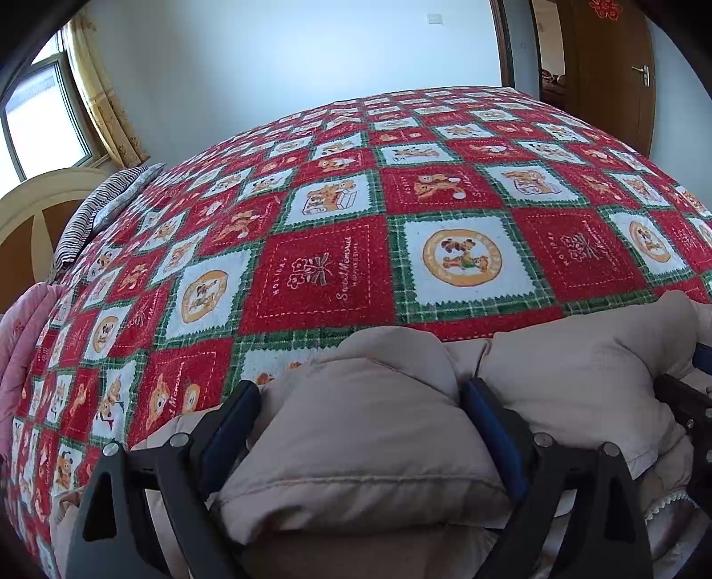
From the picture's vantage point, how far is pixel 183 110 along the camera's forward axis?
4.173ft

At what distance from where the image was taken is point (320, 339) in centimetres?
14.1

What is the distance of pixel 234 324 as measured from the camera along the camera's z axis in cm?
16.3

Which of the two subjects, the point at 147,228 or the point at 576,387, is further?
the point at 147,228

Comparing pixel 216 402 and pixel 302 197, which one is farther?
pixel 302 197

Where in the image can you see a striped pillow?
(100, 202)

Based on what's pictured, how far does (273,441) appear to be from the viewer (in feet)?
0.23

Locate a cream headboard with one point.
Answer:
[40, 196]

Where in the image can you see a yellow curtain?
(103,103)

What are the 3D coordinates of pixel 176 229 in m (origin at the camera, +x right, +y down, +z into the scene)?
(-0.265, -0.113, 0.322)

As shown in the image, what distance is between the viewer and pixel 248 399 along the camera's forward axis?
96 mm

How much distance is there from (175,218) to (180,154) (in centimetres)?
190.2

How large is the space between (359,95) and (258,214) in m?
1.72

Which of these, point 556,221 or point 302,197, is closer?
point 556,221

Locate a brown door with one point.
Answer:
(623, 76)

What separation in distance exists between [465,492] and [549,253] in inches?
6.20

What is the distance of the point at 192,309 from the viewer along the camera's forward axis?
0.18 meters

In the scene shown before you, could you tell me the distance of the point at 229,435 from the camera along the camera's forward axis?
76 mm

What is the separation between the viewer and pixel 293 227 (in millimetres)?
212

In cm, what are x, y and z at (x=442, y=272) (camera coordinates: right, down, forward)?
(4.8, -2.0, 15.2)

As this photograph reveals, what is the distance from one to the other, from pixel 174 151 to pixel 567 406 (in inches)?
95.05
